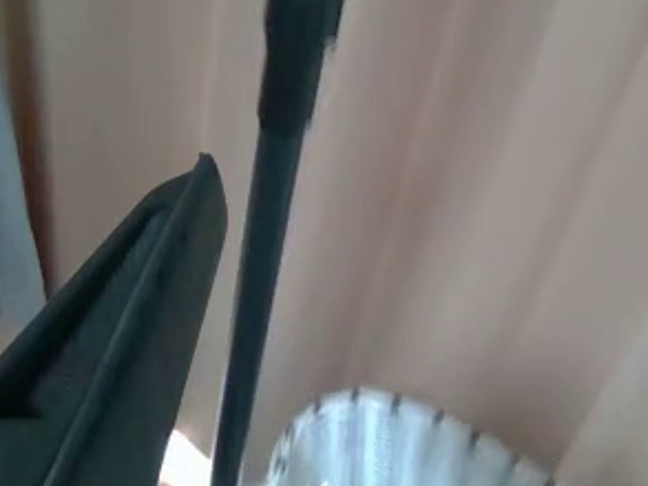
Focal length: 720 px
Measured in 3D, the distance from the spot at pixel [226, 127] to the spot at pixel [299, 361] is 22 centimeters.
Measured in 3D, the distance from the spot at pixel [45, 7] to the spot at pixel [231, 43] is 15 centimeters.
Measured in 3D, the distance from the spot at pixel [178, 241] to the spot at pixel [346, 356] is 52 centimeters.
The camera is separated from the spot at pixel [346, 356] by 63 centimeters.
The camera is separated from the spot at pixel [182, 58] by 64 centimeters.
